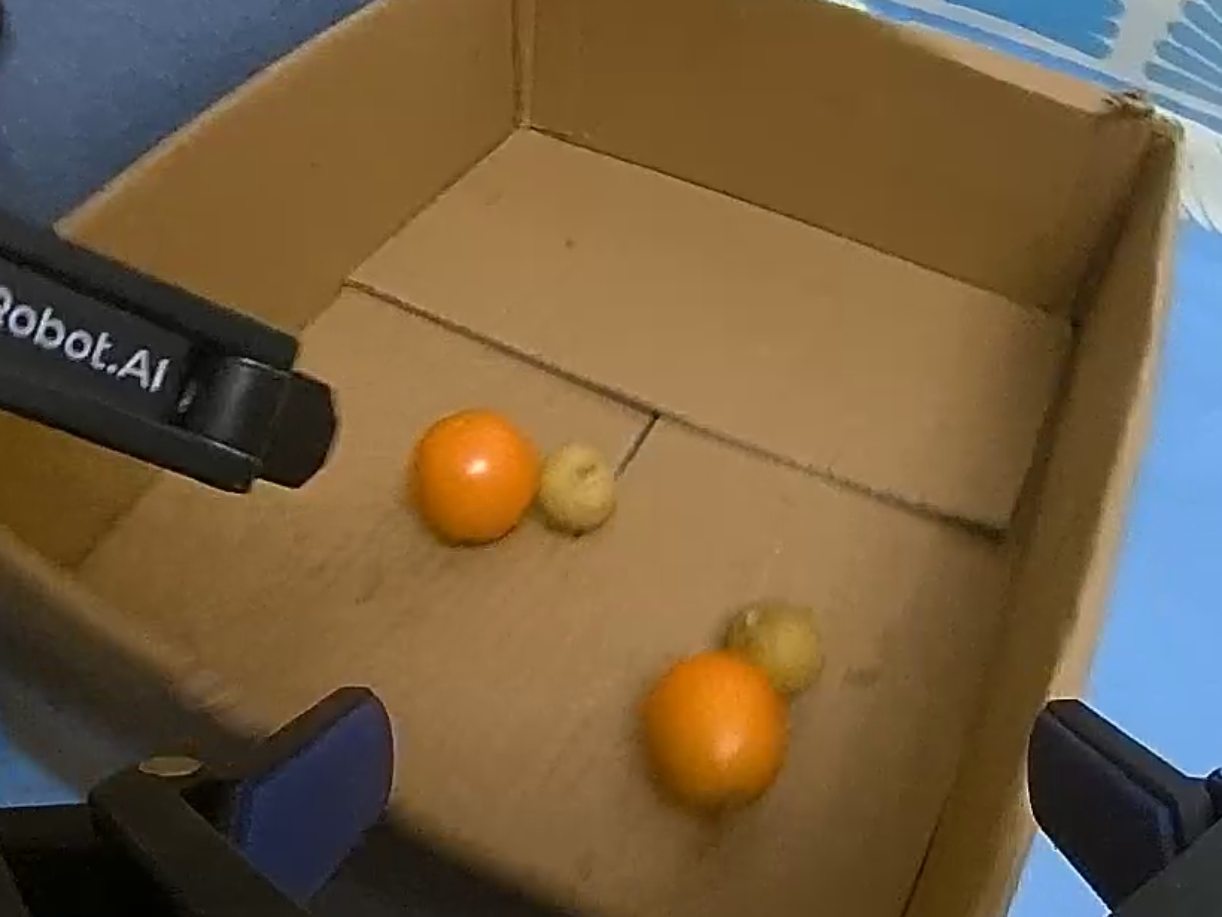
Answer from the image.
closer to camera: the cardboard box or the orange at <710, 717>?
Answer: orange
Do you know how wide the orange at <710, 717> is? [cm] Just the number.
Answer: 3.6
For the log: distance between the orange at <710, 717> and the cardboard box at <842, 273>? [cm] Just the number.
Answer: 22.4
